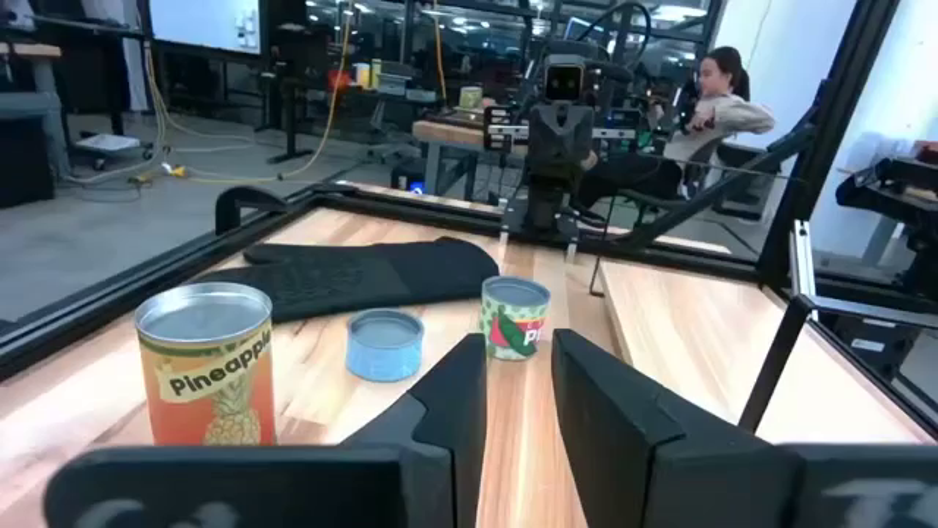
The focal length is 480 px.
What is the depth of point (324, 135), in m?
4.05
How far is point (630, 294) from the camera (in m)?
0.63
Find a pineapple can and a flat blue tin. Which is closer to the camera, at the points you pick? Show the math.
Pineapple can: at (205, 365), depth ≈ 23.9 cm
Flat blue tin: at (384, 348), depth ≈ 37.4 cm
Depths: 23.9 < 37.4
Closer to the camera: pineapple can
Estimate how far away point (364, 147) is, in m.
4.12
